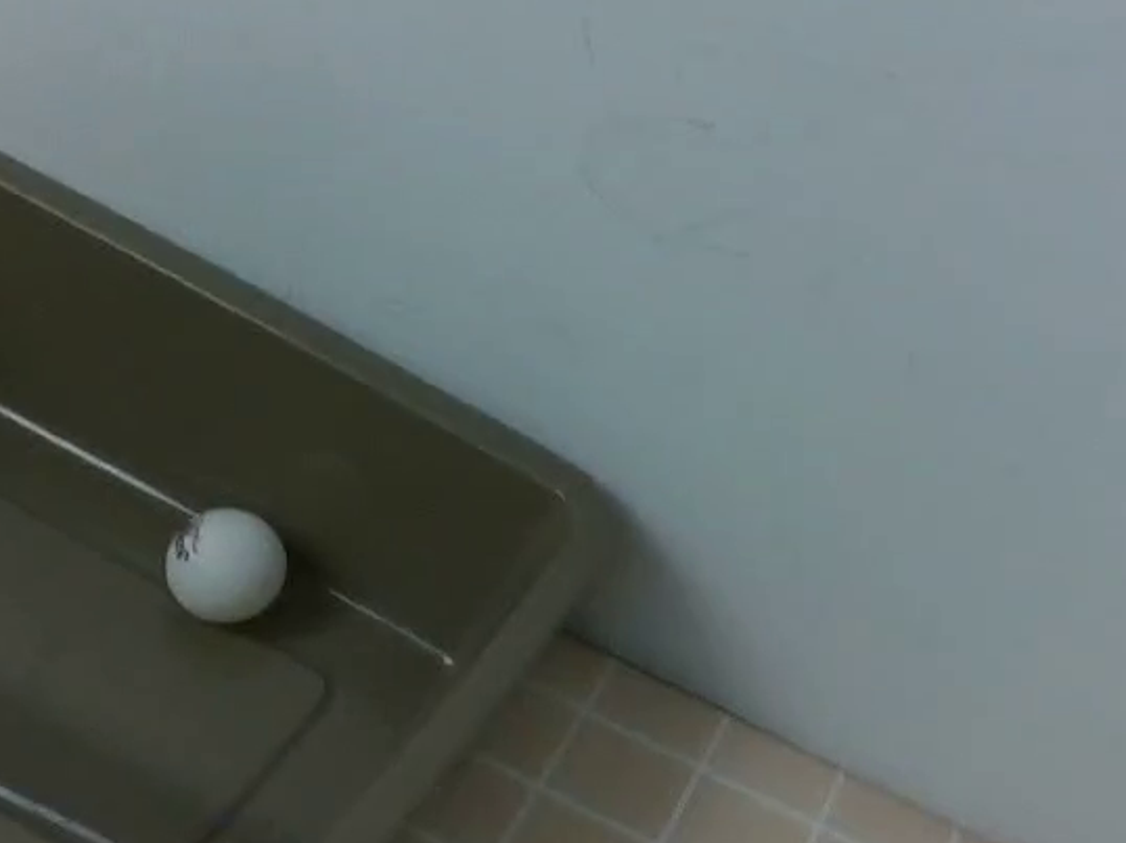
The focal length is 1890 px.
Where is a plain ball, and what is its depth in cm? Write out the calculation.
Pixel: (224, 559)
Opposite edges: (166, 565), (285, 565)
Apparent size = 285 - 166 = 119 px
Physical size ≈ 3.9 cm
Depth = focal length × physical size / apparent size = 1890 × 3.9 / 119 = 61.9 cm
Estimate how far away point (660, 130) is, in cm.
55.9
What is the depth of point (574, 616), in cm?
72.0
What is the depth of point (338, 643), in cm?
67.9
